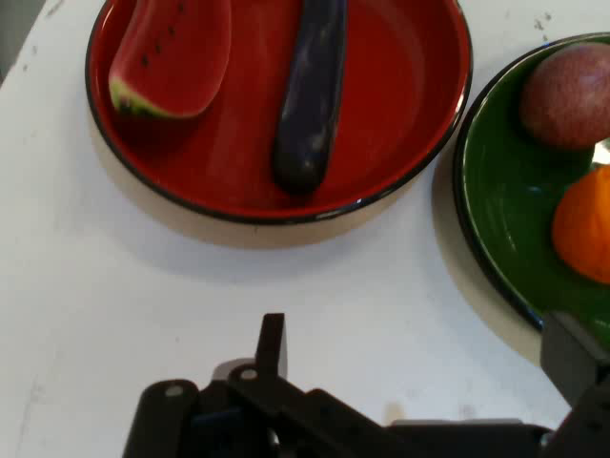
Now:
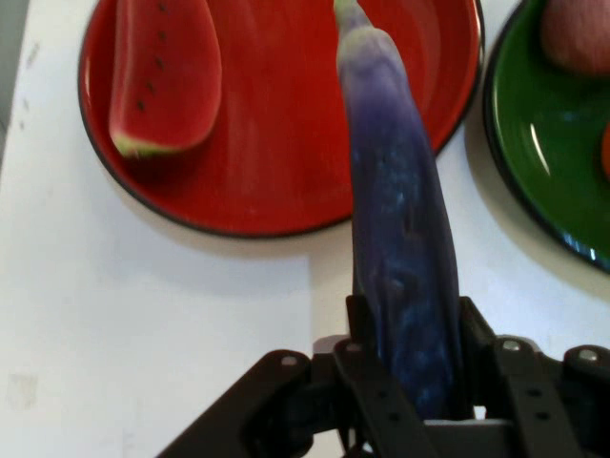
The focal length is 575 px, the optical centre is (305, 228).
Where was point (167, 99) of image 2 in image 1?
[171, 67]
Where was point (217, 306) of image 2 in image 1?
[165, 275]
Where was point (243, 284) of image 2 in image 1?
[195, 261]
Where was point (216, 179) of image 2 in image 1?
[196, 159]
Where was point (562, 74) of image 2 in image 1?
[533, 143]
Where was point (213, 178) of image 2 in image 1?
[193, 157]
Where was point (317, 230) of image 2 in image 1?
[280, 221]
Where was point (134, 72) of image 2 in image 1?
[148, 32]
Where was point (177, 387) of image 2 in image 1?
[103, 344]
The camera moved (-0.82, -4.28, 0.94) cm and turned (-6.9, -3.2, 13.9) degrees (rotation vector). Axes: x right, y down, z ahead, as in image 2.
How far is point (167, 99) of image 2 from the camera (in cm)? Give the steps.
Same point in image 1: (171, 67)
Lens distortion: small
Without the rotation = (171, 67) rotated by (6.9, 3.2, -13.9) degrees = (156, 27)
Shift in y = 27 - 99 = -72 px
Pixels from centre = 27 - 228 = -201 px
Depth = (focal length * move down - pixels from centre * move ahead) / shift = (575 * (-4.28) - (-201) * 0.94) / (-72) = (-2461 - (-188.94)) / (-72) = -2272.06 / (-72) = 31.6 cm
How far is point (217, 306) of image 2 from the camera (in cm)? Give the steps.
Same point in image 1: (165, 275)
Lens distortion: small
Without the rotation = (165, 275) rotated by (6.9, 3.2, -13.9) degrees = (206, 234)
Shift in y = 234 - 306 = -72 px
Pixels from centre = 234 - 228 = 6 px
Depth = (focal length * move down - pixels from centre * move ahead) / shift = (575 * (-4.28) - 6 * 0.94) / (-72) = (-2461 - 5.64) / (-72) = -2466.64 / (-72) = 34.3 cm
